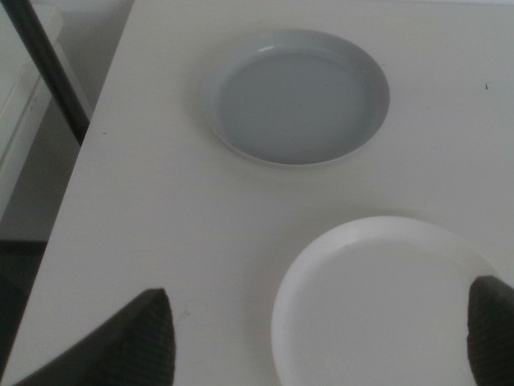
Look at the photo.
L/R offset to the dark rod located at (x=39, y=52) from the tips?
23cm to the left or so.
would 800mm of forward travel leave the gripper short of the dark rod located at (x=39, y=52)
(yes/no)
No.
